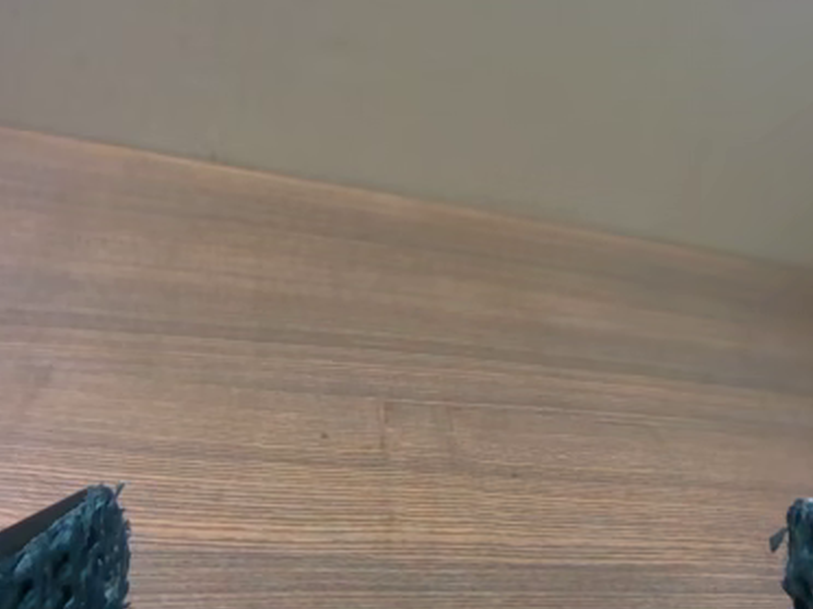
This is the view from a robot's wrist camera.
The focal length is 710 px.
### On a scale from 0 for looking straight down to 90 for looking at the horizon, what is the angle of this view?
Approximately 59 degrees

